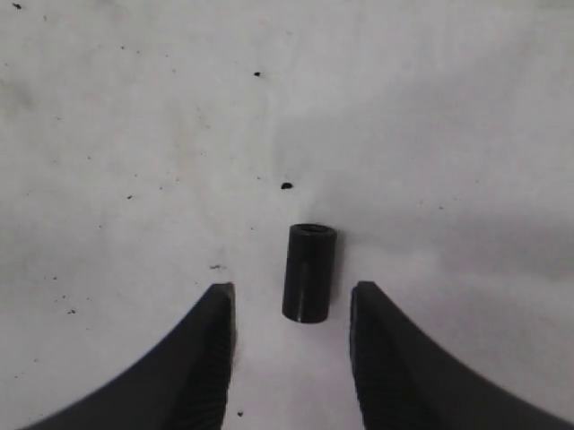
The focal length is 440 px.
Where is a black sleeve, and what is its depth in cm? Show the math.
Position in the image: (310, 272)
Edge pixels: (304, 323), (314, 224)
Size in the image = √((314 − 304)² + (323 − 224)²) = 100 px
Physical size ≈ 3.7 cm
Distance from the camera = focal length × physical size / size in the image = 440 × 3.7 / 100 = 16.3 cm
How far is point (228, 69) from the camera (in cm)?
17.2
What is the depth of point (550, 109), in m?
0.152
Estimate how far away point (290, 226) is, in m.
0.173
